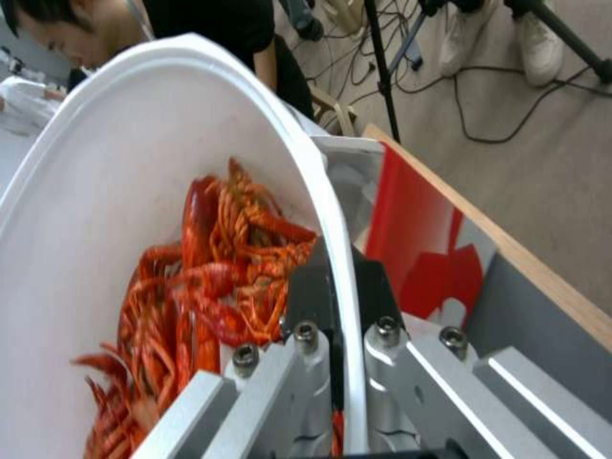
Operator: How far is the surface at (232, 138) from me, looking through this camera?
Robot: 19.2cm
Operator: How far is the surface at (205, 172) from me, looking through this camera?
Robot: 21.6cm
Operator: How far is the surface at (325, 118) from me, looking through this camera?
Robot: 169.6cm
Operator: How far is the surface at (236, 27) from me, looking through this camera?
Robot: 97.7cm
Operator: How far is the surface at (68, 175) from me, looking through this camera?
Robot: 20.7cm
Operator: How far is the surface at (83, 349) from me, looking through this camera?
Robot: 23.2cm
